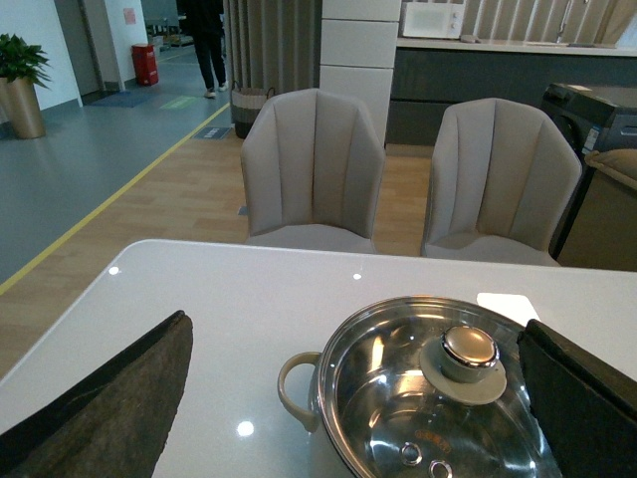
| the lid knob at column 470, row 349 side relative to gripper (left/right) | right |
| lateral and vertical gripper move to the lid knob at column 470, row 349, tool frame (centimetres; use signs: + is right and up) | [11.2, -15.8] |
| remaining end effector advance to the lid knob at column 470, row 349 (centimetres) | 15.1 |
